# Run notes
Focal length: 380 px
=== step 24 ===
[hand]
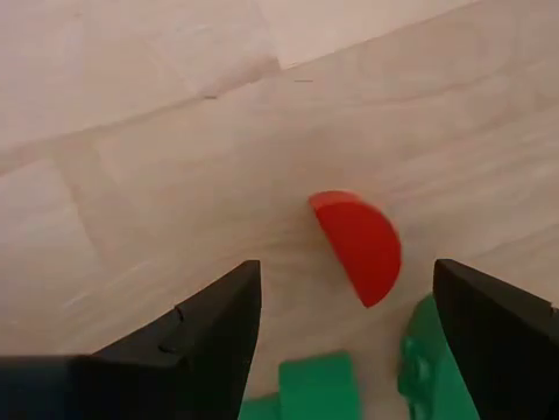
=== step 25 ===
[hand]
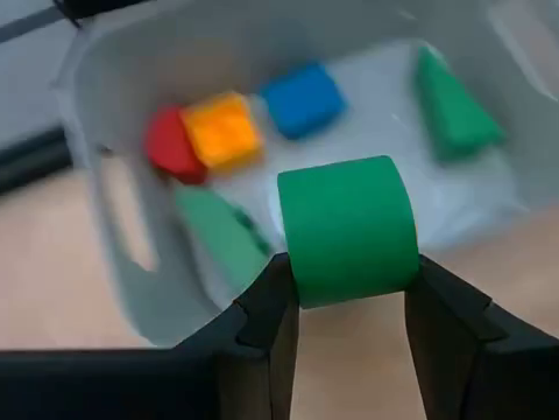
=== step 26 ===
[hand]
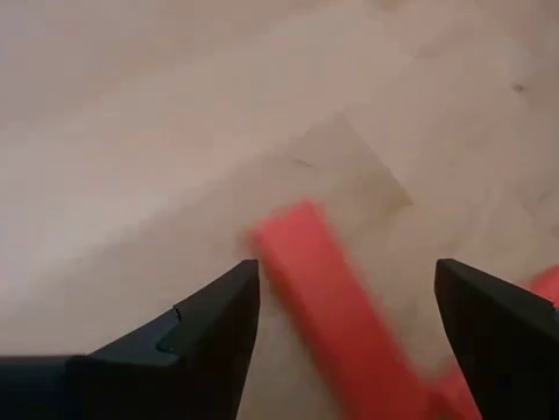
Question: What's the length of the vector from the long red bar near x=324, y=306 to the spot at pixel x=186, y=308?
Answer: That's roughly 2.3 inches.

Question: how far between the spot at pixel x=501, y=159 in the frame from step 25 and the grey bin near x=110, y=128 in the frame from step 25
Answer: I'd say 7.8 inches.

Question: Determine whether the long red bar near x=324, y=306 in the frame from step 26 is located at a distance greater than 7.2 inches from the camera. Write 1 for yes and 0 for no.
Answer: 0

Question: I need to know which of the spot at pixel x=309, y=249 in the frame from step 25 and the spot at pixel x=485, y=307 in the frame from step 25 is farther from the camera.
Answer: The spot at pixel x=309, y=249 in the frame from step 25 is more distant.

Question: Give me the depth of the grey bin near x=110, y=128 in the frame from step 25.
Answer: Roughly 6.8 inches.

